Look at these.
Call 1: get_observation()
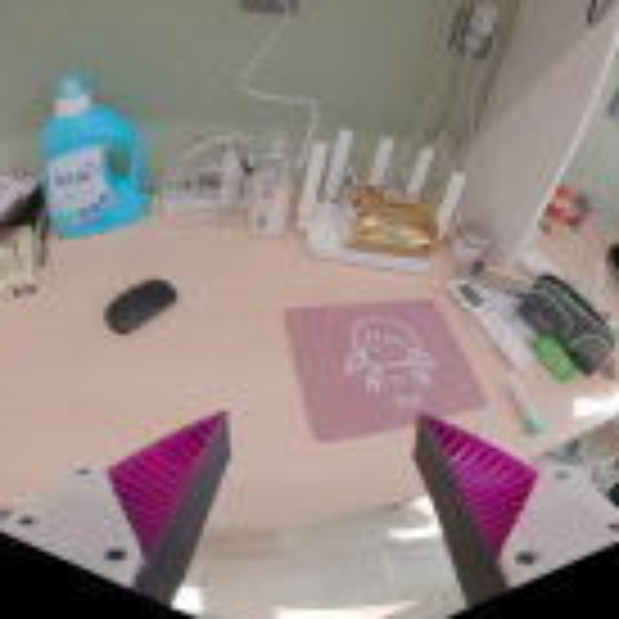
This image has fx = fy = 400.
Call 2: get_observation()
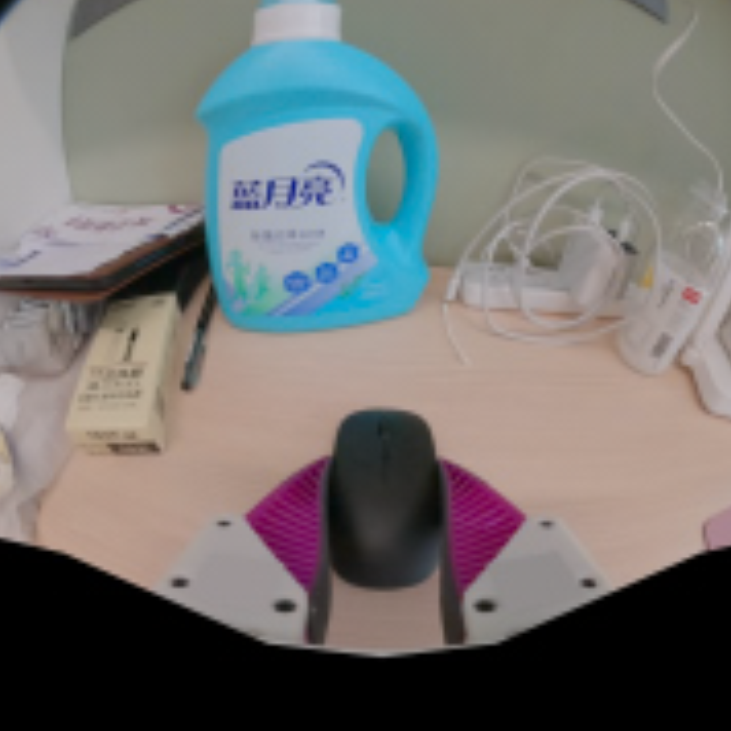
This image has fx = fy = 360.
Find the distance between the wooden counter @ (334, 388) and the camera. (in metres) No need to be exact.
0.25 metres
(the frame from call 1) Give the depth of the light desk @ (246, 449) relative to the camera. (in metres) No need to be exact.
0.43 metres
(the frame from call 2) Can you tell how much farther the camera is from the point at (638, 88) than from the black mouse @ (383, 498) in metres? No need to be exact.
0.05 metres
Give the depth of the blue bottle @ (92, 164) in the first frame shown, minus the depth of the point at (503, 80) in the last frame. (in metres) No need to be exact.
0.30 metres
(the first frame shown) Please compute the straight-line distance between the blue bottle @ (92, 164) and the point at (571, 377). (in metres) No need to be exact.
0.86 metres
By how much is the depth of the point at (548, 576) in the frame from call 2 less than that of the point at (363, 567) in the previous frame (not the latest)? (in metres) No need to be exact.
0.90 metres
